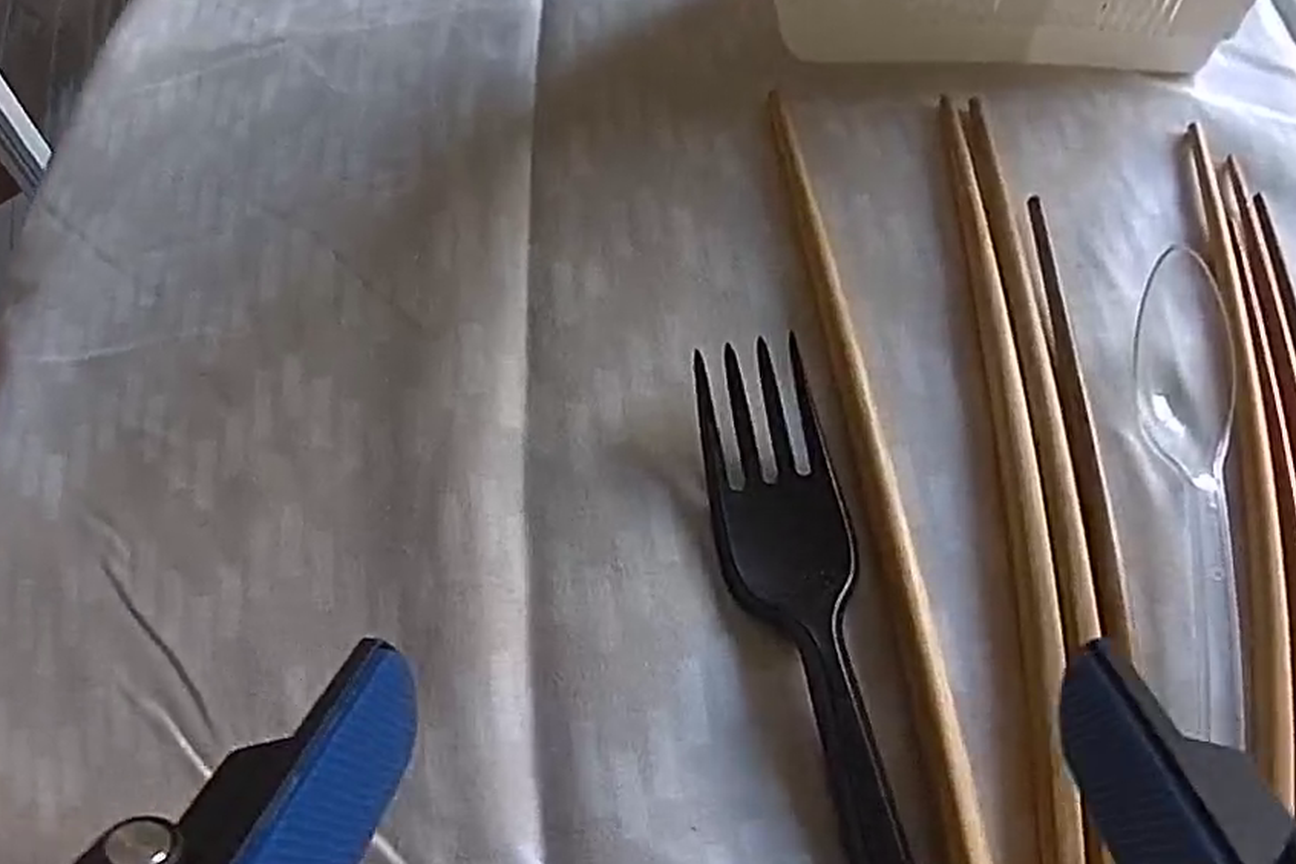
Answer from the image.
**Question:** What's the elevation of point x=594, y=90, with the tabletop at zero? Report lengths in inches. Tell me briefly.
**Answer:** Its height is 0.0 inches.

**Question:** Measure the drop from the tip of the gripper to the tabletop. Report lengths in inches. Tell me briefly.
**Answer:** The drop is 1.5 inches.

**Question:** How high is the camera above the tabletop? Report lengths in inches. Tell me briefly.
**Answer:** The camera is at 6.7 inches.

